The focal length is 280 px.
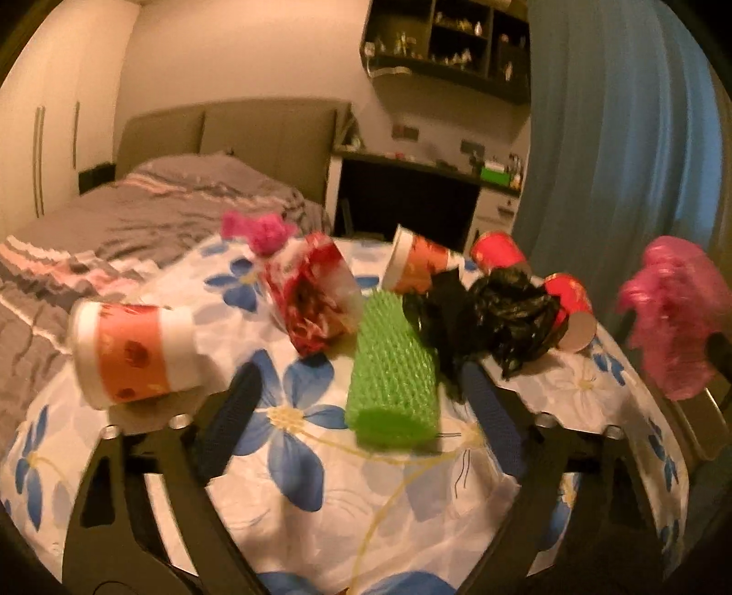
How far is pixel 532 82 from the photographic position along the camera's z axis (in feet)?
2.990

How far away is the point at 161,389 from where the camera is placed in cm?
12.5

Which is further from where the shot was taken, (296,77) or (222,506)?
(296,77)

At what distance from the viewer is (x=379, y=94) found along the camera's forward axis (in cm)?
140.4

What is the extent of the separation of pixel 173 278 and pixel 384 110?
1659 mm

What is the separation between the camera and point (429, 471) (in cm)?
12.7

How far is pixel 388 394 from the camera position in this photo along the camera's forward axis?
0.437 ft

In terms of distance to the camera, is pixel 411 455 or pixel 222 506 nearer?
pixel 222 506

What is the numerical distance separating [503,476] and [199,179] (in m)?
1.522

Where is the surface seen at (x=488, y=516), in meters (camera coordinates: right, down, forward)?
(0.066, 0.118, 0.099)

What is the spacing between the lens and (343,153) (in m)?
1.135

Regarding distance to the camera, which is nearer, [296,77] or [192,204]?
[192,204]

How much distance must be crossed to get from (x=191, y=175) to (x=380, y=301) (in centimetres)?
142.9

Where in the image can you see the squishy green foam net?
(391, 371)

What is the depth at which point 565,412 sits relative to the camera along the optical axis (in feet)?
0.540

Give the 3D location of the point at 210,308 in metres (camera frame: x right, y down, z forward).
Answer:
(-0.141, 0.015, 0.231)

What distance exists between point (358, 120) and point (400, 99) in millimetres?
298

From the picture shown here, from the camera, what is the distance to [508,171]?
1.376 meters
